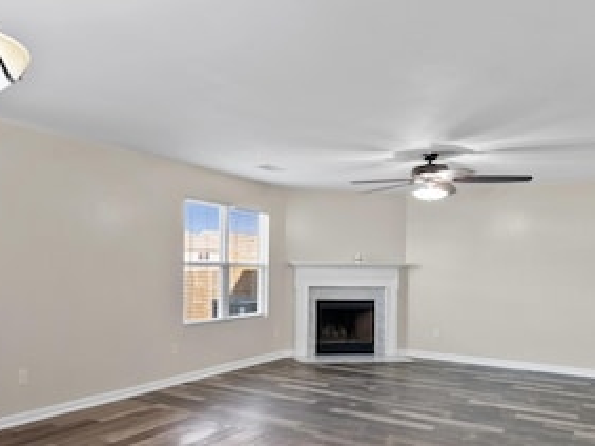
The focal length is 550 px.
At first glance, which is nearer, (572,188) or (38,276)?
(38,276)

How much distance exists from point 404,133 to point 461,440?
8.18 feet

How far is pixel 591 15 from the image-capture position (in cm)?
279

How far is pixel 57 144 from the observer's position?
4.57 m

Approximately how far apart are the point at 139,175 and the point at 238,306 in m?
2.53

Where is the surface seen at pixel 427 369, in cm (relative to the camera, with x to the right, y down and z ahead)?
(163, 194, 741)

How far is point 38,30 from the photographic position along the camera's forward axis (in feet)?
8.53

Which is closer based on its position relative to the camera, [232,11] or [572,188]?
[232,11]

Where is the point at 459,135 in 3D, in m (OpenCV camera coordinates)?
(1.28, -0.70, 4.91)

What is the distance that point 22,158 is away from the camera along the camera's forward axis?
14.0 feet

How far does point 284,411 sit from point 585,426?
2548mm

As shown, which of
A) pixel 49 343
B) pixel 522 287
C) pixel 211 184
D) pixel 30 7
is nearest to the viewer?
pixel 30 7

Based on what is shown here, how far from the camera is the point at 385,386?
6291 mm

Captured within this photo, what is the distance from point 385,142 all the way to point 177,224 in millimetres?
2385

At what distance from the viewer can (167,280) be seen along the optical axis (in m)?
5.83

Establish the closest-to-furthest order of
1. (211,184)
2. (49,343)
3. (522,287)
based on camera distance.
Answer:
(49,343), (211,184), (522,287)

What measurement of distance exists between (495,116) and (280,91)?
169cm

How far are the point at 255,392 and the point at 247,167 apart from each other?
8.30 feet

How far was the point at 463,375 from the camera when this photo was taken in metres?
7.07

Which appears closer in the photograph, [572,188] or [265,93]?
[265,93]

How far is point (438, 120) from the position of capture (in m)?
4.47

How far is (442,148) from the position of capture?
536 cm

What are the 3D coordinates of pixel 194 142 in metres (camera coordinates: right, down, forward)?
(-0.99, -0.74, 5.03)
